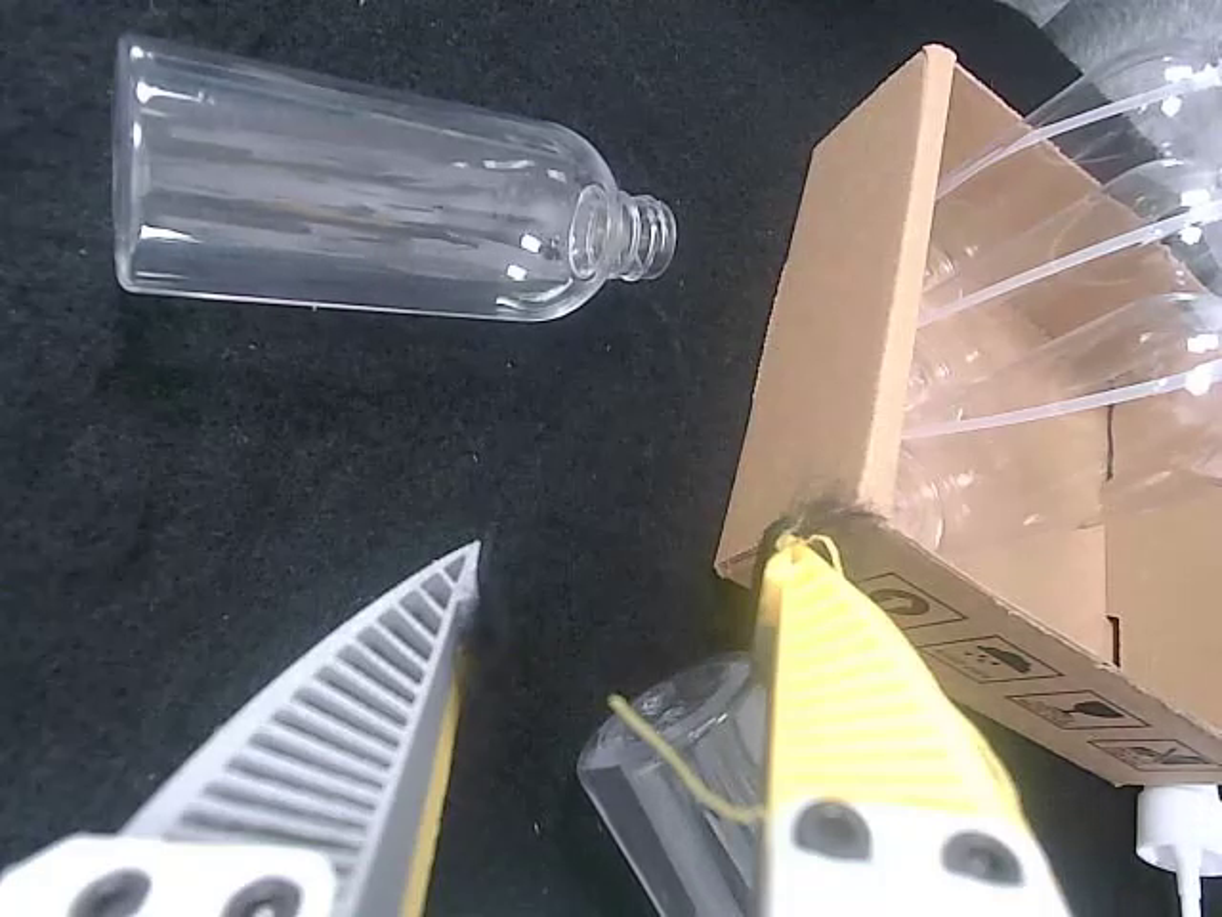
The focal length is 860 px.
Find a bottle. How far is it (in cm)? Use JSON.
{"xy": [273, 186], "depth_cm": 14.8}
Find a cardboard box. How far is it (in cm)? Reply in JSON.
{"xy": [1135, 711], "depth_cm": 19.5}
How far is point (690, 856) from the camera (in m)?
0.150
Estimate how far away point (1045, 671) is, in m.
0.194
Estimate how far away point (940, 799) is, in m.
0.080
